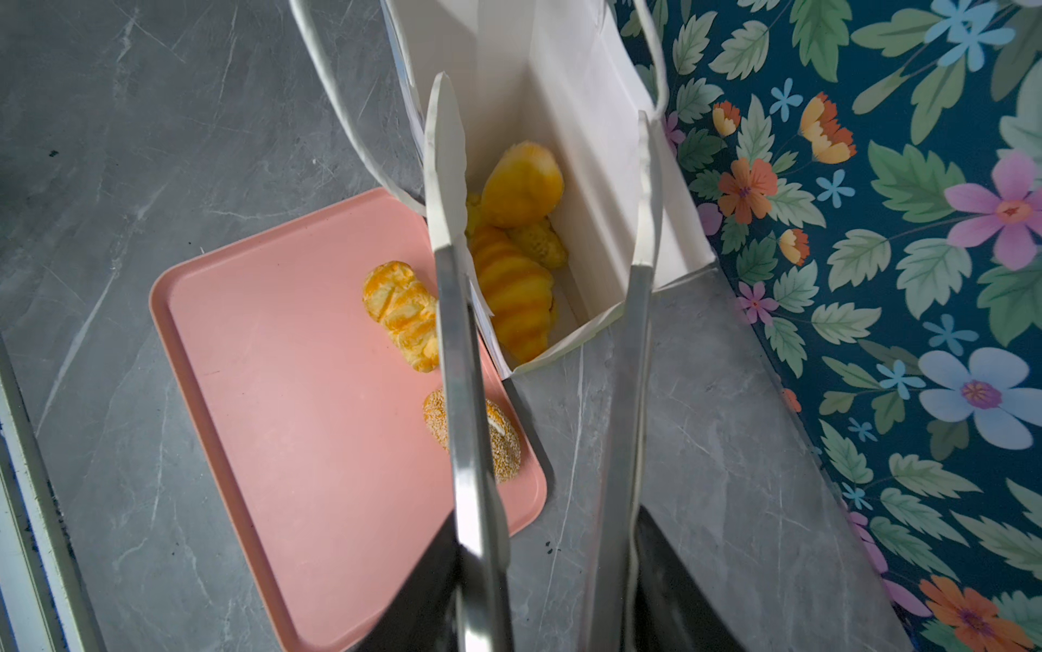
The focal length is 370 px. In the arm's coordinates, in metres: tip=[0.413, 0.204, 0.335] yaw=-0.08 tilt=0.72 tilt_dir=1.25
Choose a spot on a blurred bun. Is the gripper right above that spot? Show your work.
Blurred bun: pixel (522, 183)
Going straight down, the gripper lands at: (480, 434)
Error right in the picture: about 0.019 m
Error up in the picture: about 0.190 m
Picture right, in the arm's axes = (cos(yaw), sin(yaw)) = (cos(-0.08), sin(-0.08)) = (0.997, -0.080)
Picture up, in the arm's axes = (-sin(yaw), cos(yaw)) = (0.080, 0.997)
Move = error right * picture right + error up * picture up = 0.019 * (0.997, -0.080) + 0.190 * (0.080, 0.997) = (0.034, 0.188) m
Goal = tip + move = (0.413, 0.204) + (0.034, 0.188) = (0.447, 0.392) m
Length of the move = sqrt(0.034^2 + 0.188^2) = 0.191 m
Lined up (within 0.02 m)? 0.191 >= 0.02, so no
